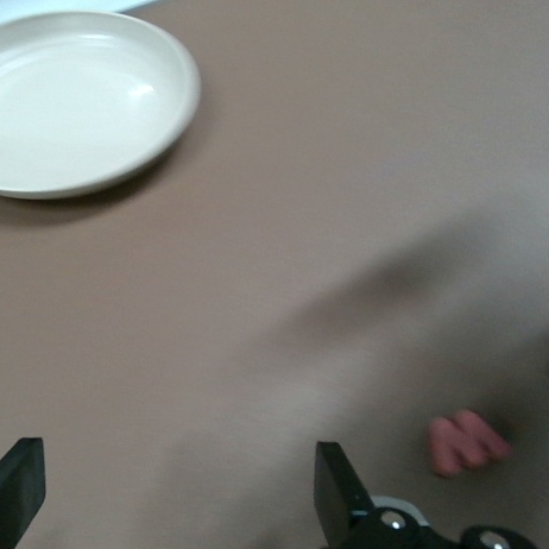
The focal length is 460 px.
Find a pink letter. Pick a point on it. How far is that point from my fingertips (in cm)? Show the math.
Where the fingertips would meet: pixel (180, 464), depth ≈ 16.4 cm
Pink letter: pixel (465, 442), depth ≈ 22.3 cm
Ahead = object depth − fingertip depth = 22.3 − 16.4 = 5.9 cm
Right of the fingertips ≈ 13.5 cm
Down from the fingertips ≈ 1.2 cm
Total distance = √(ahead² + right² + down²) = √(5.9² + 13.5² + 1.2²) = 14.8 cm
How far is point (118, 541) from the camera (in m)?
0.205
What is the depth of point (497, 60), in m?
0.388
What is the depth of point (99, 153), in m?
0.323
